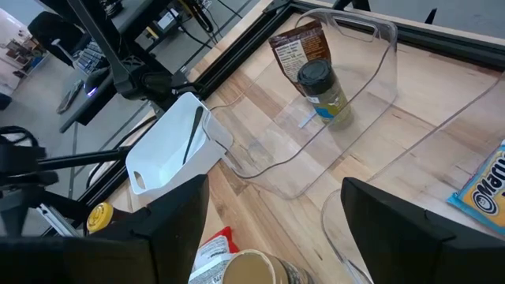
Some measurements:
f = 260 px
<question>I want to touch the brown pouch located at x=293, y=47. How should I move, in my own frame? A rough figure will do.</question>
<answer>right: 5 centimeters; up: 5 centimeters; forward: 30 centimeters</answer>
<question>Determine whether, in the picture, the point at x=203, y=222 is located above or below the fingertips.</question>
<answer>below</answer>
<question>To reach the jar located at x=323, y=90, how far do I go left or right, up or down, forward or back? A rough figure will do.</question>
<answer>right: 8 centimeters; up: 0 centimeters; forward: 23 centimeters</answer>
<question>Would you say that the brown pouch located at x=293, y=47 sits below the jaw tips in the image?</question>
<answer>no</answer>
